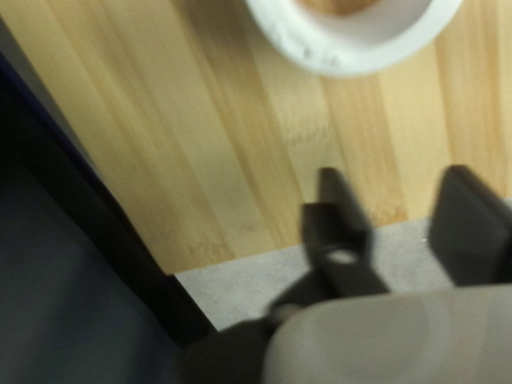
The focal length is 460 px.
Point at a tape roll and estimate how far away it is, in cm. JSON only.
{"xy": [340, 46], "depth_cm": 13.9}
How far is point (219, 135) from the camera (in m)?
0.201
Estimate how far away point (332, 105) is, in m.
0.189
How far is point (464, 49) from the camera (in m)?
0.172
